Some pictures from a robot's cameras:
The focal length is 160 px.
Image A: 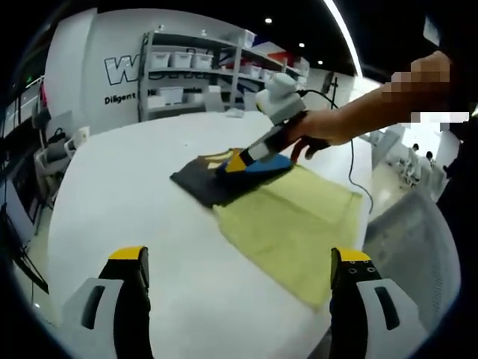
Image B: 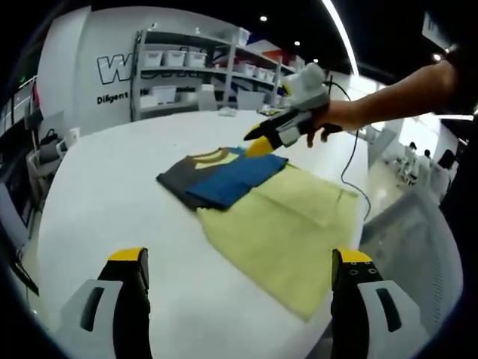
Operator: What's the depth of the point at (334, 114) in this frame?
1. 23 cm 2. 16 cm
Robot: 1. 23 cm
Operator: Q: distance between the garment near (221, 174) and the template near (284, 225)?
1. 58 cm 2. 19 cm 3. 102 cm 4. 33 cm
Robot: 2. 19 cm
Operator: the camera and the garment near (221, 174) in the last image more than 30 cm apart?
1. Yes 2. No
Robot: 1. Yes
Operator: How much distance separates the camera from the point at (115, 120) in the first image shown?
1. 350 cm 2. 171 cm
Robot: 2. 171 cm
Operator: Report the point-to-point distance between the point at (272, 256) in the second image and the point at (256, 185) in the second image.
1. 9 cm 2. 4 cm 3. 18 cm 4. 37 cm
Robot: 3. 18 cm
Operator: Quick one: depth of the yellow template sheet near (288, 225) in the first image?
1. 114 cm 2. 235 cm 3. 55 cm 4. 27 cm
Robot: 4. 27 cm
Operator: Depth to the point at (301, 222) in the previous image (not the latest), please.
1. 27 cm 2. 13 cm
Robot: 1. 27 cm
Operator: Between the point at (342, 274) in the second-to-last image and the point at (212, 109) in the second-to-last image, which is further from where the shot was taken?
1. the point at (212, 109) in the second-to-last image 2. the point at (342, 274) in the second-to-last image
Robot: 1. the point at (212, 109) in the second-to-last image
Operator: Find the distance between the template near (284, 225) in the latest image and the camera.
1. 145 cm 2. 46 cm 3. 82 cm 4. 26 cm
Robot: 4. 26 cm
